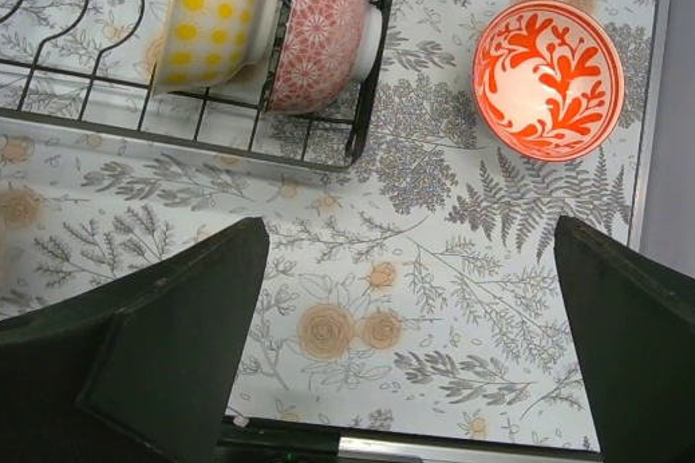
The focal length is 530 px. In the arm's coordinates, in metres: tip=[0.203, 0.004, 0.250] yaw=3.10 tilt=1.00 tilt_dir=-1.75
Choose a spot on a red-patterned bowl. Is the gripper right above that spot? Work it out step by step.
Red-patterned bowl: at (549, 82)
Where the gripper would land: (347, 223)
Offset right in the image ≈ 0.154 m
Offset up in the image ≈ 0.109 m
Image right, in the arm's axes = (cos(yaw), sin(yaw)) = (cos(3.10), sin(3.10)) = (-0.999, 0.042)
Image up, in the arm's axes = (-sin(yaw), cos(yaw)) = (-0.042, -0.999)
Move = offset right × image right + offset up × image up = 0.154 × (-0.999, 0.042) + 0.109 × (-0.042, -0.999) = (-0.158, -0.102) m
Goal = tip + move = (0.203, 0.004) + (-0.158, -0.102) = (0.045, -0.098) m
Length of the move = √((-0.158)² + (-0.102)²) = 0.188 m
Lined up (within 0.02 m)? 0.188 ≥ 0.02, so no
